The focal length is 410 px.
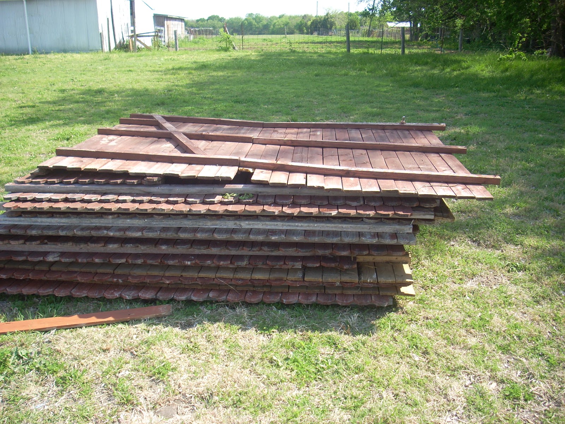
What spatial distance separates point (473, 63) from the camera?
12883 mm

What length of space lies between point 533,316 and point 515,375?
0.80 meters

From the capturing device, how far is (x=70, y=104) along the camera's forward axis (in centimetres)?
1041

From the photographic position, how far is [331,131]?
4984 millimetres

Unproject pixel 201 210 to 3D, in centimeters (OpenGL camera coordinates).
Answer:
(-66, 1, -335)

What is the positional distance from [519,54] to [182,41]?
21.5m

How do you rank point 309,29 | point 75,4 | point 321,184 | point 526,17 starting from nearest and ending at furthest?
point 321,184
point 526,17
point 75,4
point 309,29

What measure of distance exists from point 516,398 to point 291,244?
78.3 inches

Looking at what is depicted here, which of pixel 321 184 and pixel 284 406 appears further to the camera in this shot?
pixel 321 184

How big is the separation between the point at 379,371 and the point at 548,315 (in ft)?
5.61

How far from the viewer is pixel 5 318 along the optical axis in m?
3.69

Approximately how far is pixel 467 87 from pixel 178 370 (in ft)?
36.6

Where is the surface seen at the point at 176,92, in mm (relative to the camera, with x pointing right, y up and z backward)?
(-2949, 3321, -11406)

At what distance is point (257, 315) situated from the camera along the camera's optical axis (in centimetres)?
361

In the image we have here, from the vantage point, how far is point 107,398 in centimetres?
286

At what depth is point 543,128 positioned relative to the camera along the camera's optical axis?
8.12 meters

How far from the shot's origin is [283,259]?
3650 millimetres

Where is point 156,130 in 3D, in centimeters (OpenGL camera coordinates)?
(-147, 95, -479)

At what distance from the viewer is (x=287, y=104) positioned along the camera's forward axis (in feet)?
33.1

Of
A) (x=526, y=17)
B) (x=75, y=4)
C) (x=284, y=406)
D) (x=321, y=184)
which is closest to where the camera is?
(x=284, y=406)

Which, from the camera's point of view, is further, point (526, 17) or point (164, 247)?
point (526, 17)

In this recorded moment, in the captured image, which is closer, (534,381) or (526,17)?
(534,381)

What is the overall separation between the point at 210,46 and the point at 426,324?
23.0 metres
